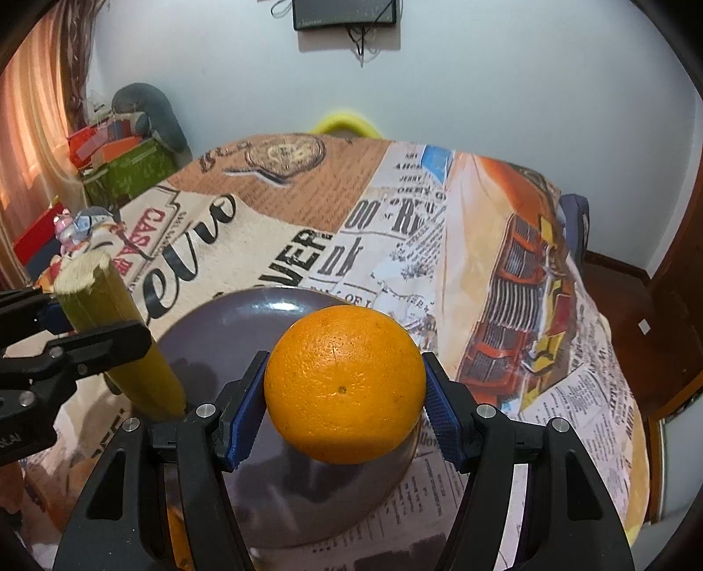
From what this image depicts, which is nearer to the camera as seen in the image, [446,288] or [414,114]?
[446,288]

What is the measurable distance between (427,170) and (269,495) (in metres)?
0.398

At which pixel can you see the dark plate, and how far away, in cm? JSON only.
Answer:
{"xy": [246, 316], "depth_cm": 20.7}

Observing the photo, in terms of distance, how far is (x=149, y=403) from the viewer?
0.390ft

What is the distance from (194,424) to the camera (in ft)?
0.212

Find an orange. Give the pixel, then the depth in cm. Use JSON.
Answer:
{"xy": [345, 384], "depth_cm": 8.2}

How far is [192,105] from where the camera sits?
990 millimetres

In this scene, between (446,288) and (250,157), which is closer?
(446,288)

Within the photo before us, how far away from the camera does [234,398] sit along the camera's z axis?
0.262 ft

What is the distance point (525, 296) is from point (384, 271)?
14.0cm

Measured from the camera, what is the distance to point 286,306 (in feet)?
0.700

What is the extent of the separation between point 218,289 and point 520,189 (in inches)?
15.72

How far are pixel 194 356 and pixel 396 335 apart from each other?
0.158m

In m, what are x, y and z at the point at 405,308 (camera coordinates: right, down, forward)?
(0.051, 0.014, 0.220)

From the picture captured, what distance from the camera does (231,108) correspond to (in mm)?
1002

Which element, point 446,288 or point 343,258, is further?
point 343,258

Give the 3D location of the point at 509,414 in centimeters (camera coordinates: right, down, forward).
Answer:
(11.3, 8.4, 14.6)

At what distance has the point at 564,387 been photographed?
151mm

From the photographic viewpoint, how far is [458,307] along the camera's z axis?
21.2 cm
